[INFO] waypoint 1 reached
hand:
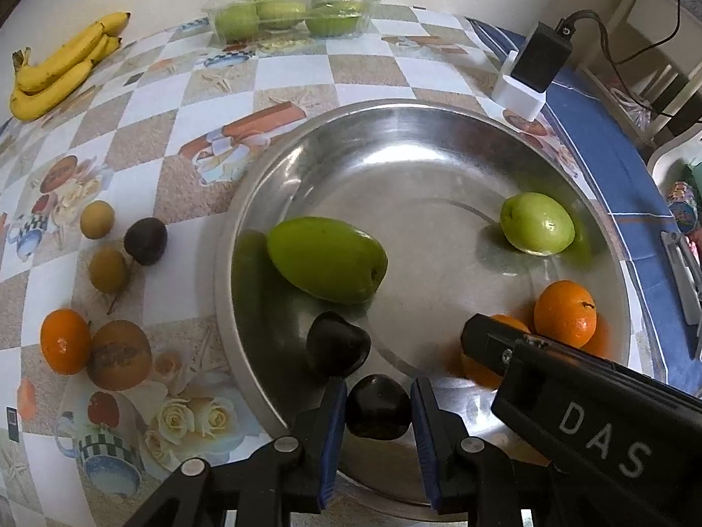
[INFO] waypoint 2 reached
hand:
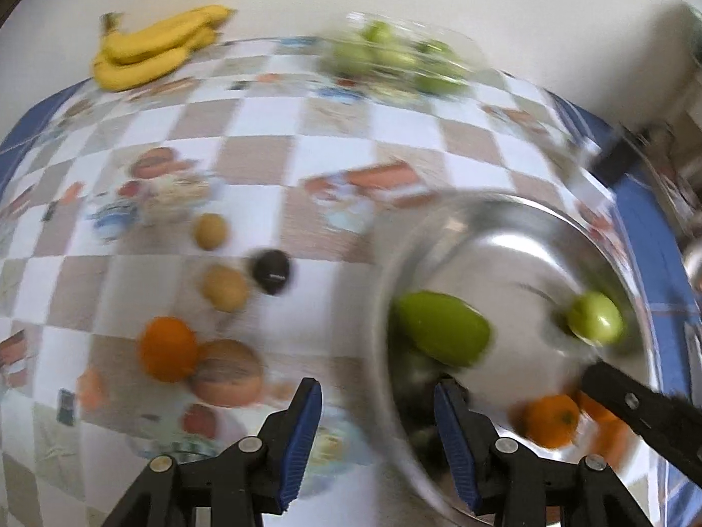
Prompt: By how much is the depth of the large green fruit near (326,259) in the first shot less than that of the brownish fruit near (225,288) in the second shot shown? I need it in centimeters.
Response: 2.9 cm.

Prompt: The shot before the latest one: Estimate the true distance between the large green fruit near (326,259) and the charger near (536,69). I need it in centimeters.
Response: 27.0 cm.

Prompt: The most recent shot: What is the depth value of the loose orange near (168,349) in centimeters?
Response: 13.6 cm.

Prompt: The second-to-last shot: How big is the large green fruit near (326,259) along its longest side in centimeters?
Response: 5.7 cm.

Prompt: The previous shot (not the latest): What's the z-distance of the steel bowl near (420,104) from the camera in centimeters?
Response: 16.9 cm.

